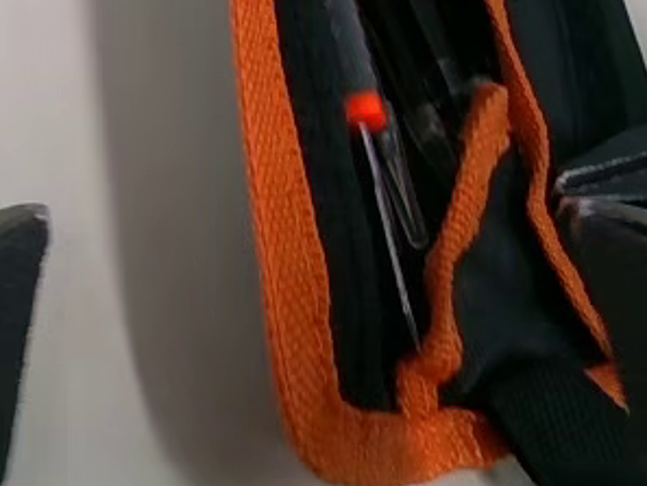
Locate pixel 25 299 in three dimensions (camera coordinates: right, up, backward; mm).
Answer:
(-31, -6, -88)

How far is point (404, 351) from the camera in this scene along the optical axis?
127mm

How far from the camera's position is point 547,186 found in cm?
17.0

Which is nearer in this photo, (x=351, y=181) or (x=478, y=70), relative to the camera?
(x=351, y=181)

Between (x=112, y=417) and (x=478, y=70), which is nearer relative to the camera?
(x=112, y=417)

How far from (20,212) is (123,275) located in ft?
0.089

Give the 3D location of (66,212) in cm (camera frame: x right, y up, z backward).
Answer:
(-3.6, 0.4, -11.5)

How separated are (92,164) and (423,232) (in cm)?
5.3

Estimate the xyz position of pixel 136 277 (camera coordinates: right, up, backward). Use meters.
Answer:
(-0.026, -0.005, -0.118)

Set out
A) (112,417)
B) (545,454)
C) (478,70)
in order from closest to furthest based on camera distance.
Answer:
(112,417), (545,454), (478,70)

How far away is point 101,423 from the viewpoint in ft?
0.351

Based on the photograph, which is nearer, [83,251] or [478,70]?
[83,251]

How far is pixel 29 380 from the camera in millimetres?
104

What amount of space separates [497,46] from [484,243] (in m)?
0.049

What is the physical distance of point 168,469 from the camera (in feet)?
0.362

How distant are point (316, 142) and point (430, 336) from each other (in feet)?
0.108

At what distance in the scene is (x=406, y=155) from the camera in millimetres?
151

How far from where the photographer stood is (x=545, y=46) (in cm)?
18.5

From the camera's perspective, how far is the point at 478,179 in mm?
144

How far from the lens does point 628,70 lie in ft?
0.644

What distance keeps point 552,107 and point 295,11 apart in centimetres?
7.5

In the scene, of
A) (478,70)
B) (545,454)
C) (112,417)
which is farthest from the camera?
(478,70)

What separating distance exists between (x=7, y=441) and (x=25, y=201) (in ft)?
0.125
